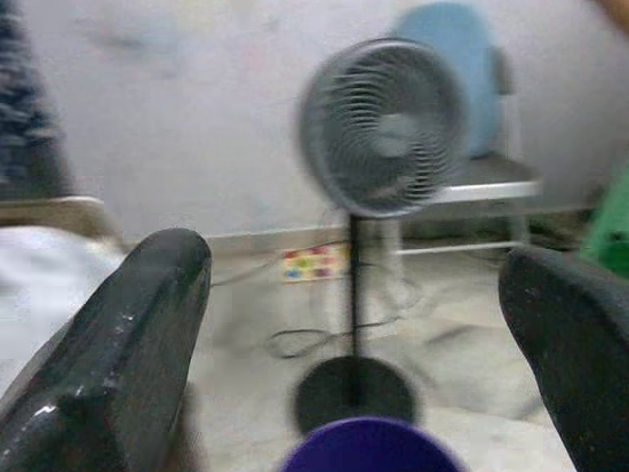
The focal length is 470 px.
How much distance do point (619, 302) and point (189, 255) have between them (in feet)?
0.236

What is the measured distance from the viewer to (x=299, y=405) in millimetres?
1047

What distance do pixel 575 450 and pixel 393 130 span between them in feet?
2.036

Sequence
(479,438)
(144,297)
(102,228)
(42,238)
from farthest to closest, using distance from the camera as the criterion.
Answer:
(479,438)
(102,228)
(42,238)
(144,297)

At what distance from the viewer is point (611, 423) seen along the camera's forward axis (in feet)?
0.218

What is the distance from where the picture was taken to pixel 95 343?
0.061 meters

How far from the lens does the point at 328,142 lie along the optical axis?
65.3 cm

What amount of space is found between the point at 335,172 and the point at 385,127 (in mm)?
96

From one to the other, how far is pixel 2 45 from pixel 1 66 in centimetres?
4.8

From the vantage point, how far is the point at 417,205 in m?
0.719

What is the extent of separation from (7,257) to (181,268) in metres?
0.276

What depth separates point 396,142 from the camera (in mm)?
669

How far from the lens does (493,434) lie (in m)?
1.000

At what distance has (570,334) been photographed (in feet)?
0.250

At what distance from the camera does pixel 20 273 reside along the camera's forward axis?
0.283 metres

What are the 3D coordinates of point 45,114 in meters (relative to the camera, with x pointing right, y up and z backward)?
(-0.646, 0.291, -1.116)

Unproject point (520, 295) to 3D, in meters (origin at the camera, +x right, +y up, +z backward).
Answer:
(0.042, -0.012, -0.094)

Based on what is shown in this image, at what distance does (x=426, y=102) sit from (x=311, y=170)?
0.659 ft

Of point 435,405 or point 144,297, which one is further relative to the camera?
point 435,405

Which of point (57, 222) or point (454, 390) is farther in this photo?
point (454, 390)

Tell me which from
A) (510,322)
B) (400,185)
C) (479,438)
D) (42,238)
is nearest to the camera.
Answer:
(510,322)

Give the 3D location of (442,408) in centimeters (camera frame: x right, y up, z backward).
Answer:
(29.3, -39.8, -106.0)
